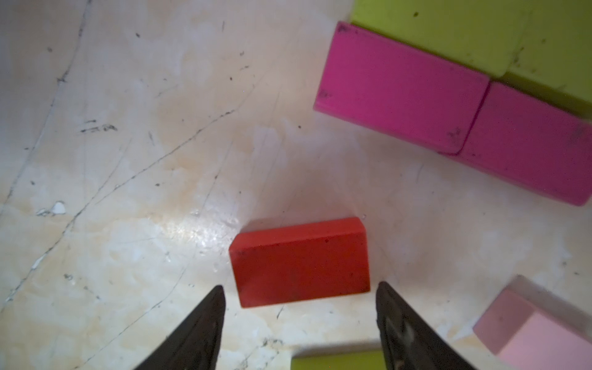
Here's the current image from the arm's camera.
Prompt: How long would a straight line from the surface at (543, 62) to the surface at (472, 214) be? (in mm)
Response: 62

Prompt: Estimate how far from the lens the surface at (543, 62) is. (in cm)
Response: 7.6

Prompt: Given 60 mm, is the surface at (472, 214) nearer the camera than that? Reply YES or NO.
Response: NO

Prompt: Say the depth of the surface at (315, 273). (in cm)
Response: 9.3

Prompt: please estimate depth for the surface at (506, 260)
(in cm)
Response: 10.8

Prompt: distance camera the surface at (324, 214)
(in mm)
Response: 102

